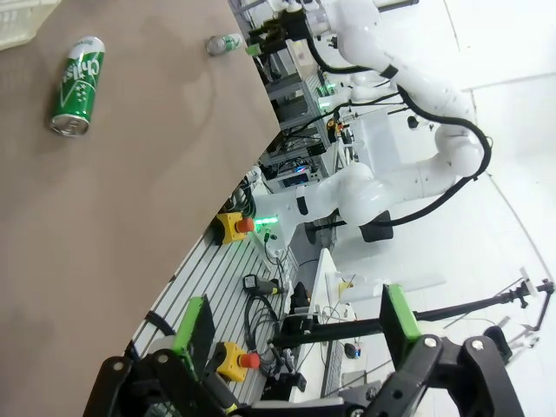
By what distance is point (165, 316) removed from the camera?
0.602m

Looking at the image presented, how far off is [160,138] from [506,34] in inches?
147.43

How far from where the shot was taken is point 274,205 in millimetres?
993

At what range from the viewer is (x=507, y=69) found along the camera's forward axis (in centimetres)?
262.7

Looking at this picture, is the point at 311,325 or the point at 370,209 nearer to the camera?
the point at 370,209

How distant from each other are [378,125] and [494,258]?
1655 mm

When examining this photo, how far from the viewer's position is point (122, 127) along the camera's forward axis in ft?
1.375

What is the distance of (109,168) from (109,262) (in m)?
0.130

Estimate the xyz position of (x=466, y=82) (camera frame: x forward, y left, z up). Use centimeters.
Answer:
(292.5, -213.3, 148.8)

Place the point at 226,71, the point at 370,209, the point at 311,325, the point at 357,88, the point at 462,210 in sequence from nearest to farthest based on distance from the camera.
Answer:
the point at 226,71 < the point at 370,209 < the point at 311,325 < the point at 357,88 < the point at 462,210

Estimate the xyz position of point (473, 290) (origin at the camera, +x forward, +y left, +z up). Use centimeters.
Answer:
(221.0, -160.8, -63.6)

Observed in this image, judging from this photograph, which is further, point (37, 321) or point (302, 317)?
point (302, 317)

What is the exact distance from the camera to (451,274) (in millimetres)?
2466

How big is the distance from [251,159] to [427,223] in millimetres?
2897

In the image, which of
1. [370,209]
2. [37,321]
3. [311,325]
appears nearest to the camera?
[37,321]

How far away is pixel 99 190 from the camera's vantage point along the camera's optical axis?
14.45 inches

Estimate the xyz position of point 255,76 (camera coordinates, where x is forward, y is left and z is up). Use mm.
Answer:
(961, 78, 447)

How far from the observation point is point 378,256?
124.50 inches

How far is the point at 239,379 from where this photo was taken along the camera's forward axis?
681 millimetres

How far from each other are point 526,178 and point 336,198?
10.894ft

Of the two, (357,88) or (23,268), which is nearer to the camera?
(23,268)

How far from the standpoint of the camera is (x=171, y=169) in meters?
0.512

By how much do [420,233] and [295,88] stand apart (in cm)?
194.7
